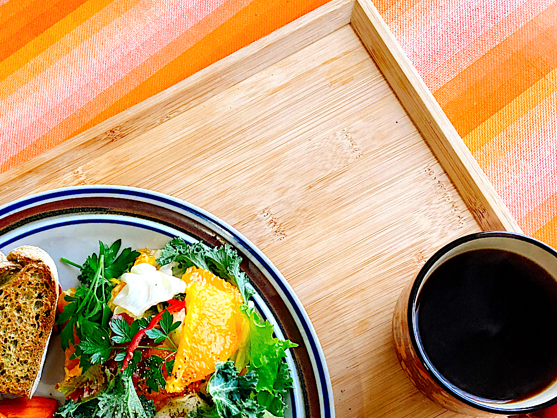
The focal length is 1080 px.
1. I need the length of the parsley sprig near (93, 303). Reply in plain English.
7 cm end to end.
